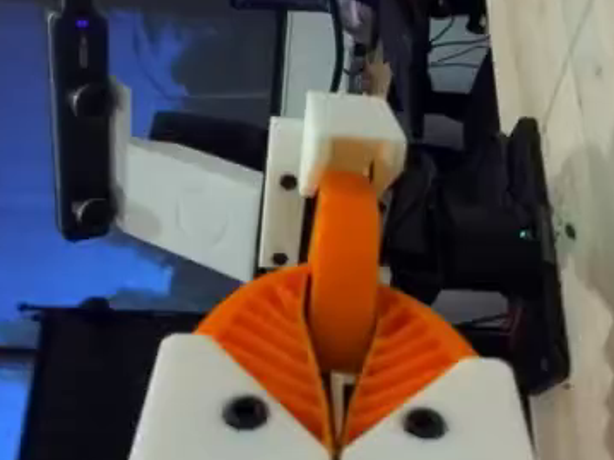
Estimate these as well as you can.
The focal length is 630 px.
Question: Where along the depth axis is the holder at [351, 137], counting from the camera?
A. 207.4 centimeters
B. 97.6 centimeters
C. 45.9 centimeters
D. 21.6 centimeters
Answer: D

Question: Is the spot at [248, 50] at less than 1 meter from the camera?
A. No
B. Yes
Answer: A

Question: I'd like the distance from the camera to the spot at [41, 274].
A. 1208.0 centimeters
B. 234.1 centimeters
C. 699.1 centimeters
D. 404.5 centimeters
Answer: B

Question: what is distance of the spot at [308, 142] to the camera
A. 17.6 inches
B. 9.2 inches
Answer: B

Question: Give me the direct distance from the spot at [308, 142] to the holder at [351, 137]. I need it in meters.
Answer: 0.022 meters

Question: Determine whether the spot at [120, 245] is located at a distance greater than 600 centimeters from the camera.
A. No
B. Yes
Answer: A

